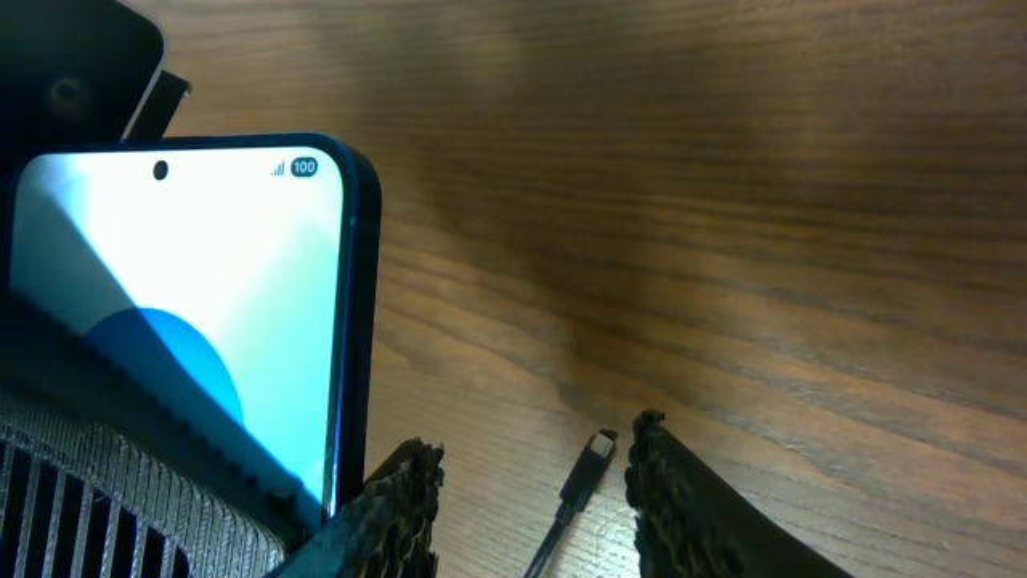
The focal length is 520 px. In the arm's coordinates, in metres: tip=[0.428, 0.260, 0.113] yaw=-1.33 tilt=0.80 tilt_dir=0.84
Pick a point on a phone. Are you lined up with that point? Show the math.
Phone: at (194, 241)
Where the gripper would land if lowered vertically: (667, 438)
Error right in the image ≈ -0.035 m
Error up in the image ≈ 0.038 m
Image right, in the arm's axes = (cos(yaw), sin(yaw)) = (cos(-1.33), sin(-1.33)) = (0.238, -0.971)
Image up, in the arm's axes = (-sin(yaw), cos(yaw)) = (0.971, 0.238)
Move = error right * image right + error up * image up = -0.035 * (0.238, -0.971) + 0.038 * (0.971, 0.238) = (0.029, 0.043) m
Goal = tip + move = (0.428, 0.260) + (0.029, 0.043) = (0.457, 0.303) m
Distance to move = sqrt(0.029^2 + 0.043^2) = 0.052 m
Lined up (within 0.02 m)? 0.052 >= 0.02, so no
